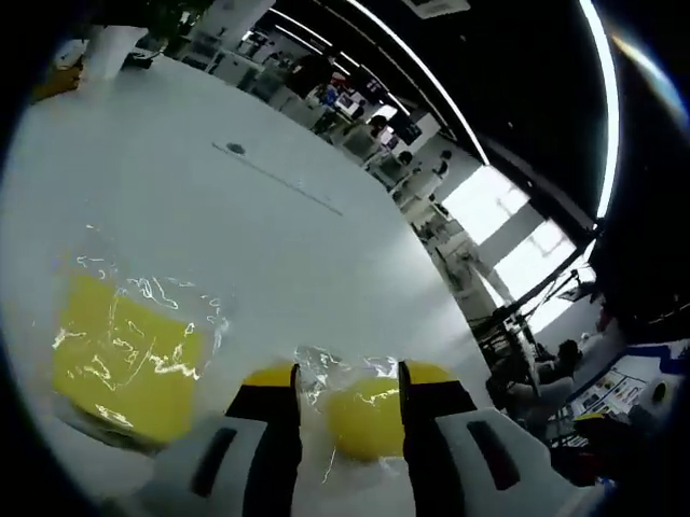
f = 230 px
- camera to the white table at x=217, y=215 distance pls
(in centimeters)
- 22.3 centimeters
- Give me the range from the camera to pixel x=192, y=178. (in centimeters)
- 22.4 centimeters
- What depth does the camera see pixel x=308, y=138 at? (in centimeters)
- 76.4 centimeters
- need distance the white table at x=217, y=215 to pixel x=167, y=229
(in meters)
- 0.068 meters
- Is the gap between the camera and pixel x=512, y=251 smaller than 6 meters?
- yes
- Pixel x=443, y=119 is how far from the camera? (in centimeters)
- 496.9 centimeters
